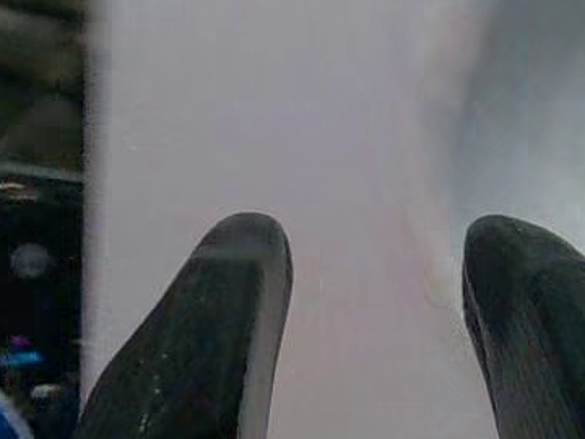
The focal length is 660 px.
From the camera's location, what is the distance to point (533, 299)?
0.242 ft

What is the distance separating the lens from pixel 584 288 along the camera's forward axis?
0.073 meters

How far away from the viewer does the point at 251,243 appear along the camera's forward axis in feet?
0.275

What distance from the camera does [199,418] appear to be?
0.199 feet

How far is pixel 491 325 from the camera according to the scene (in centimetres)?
8.7

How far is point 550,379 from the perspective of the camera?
0.221 ft

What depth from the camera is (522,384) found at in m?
0.076

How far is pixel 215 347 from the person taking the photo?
67mm

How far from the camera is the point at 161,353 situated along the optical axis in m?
0.067
